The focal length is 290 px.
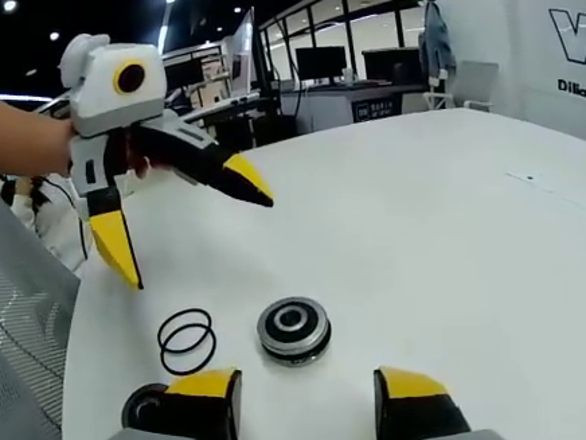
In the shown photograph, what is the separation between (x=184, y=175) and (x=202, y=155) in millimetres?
32

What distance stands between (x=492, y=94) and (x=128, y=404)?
2.42 meters

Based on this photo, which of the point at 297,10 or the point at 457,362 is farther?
the point at 297,10

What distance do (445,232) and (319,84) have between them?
8.569ft

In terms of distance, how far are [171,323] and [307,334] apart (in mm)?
113

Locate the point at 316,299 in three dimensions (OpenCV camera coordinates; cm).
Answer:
(1.7, 5.6, 19.6)

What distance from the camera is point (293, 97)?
2.42m

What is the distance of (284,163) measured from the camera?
49.3 centimetres

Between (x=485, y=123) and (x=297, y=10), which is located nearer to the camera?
(x=485, y=123)

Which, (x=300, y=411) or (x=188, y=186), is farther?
(x=188, y=186)

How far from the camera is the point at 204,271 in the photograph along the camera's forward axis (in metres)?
0.25

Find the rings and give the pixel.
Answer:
[187, 339]

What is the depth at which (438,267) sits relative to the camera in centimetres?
20.0

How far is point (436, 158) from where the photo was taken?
0.42m

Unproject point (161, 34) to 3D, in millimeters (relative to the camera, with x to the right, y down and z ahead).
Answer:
(-2057, -2950, 3439)

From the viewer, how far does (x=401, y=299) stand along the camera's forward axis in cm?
18.0

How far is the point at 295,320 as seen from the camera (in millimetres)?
156

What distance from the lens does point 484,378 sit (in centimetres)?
11.1
